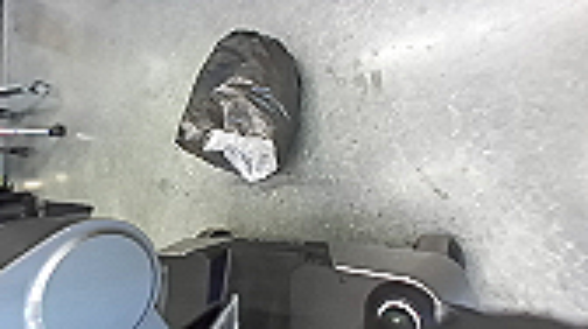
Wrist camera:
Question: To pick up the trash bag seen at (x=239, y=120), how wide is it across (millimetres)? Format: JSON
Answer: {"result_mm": 257}

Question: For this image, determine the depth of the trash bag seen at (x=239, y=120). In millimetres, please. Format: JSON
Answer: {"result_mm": 682}

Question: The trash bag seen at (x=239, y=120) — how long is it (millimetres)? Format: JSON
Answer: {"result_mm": 361}

